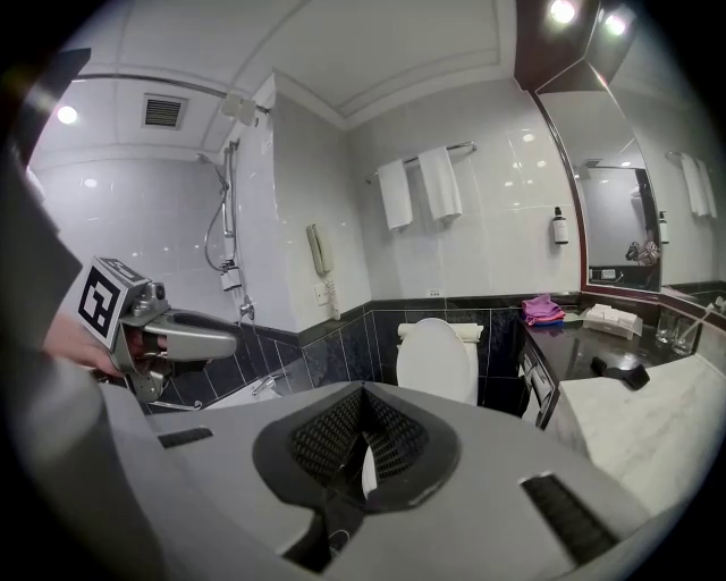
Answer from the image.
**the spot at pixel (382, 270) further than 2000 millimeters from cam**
No

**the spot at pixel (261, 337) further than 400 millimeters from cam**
Yes

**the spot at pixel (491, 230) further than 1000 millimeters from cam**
No

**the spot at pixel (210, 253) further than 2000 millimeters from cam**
No

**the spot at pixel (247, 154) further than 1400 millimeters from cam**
No

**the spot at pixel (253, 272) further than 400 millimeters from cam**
Yes

